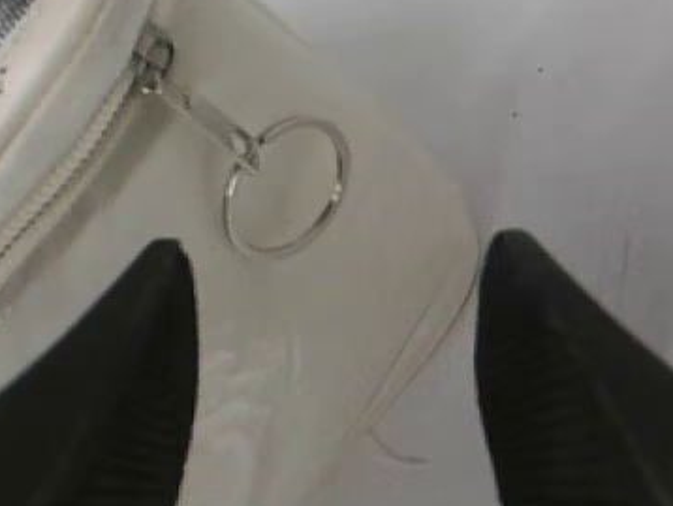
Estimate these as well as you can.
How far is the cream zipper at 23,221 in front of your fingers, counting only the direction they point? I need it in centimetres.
1.4 cm
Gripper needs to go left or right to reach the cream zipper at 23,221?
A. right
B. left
B. left
